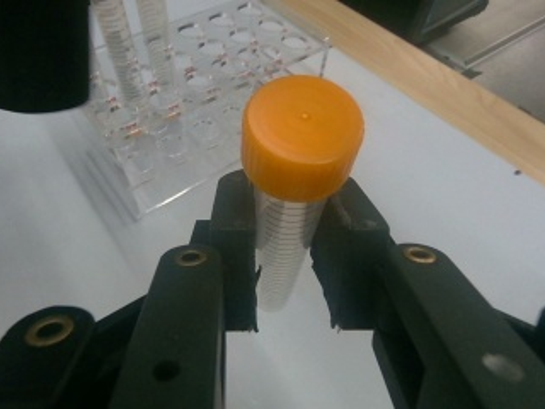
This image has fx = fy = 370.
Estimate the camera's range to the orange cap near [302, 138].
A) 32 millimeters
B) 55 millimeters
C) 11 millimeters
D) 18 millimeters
B)
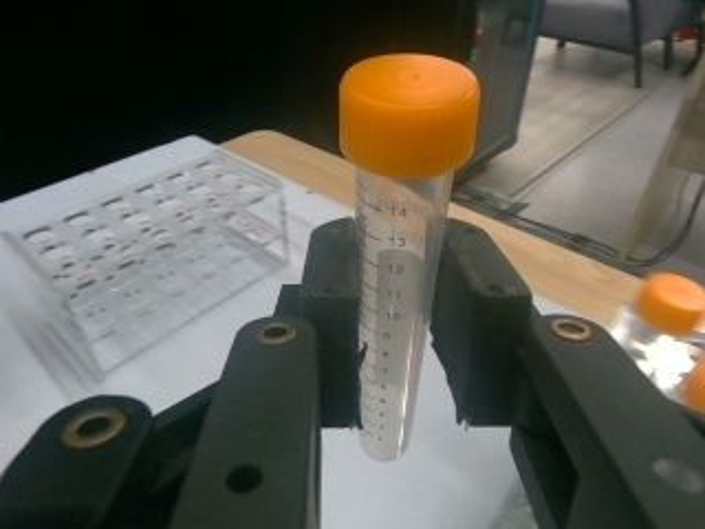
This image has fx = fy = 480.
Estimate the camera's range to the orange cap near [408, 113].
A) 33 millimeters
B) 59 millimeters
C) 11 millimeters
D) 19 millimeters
B)
